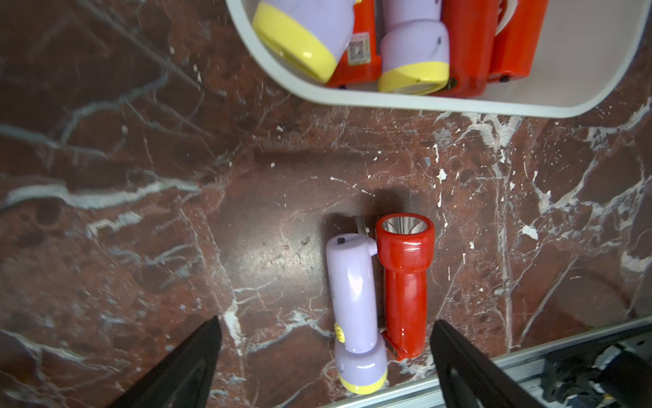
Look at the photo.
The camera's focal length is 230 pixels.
(1) How far to go forward till I'm level with the white storage box located at (592, 33)?
Solution: approximately 12.8 cm
(2) From the wrist camera view, how far is the lilac flashlight located at (361, 357) from the fingertips?
Solution: approximately 11.7 cm
(3) quick check: the white storage box located at (592, 33) left or right of the tool tip
Solution: right
(4) vertical offset, wrist-cam image, gripper line to the white storage box located at (592, 33)
Solution: 11.5 cm up
